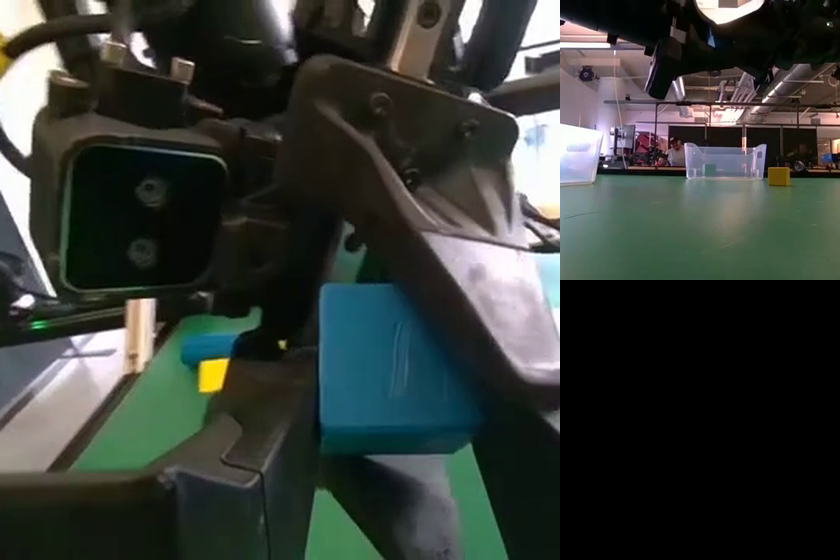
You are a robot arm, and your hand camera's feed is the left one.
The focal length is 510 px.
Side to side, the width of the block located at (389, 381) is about 26 millimeters.
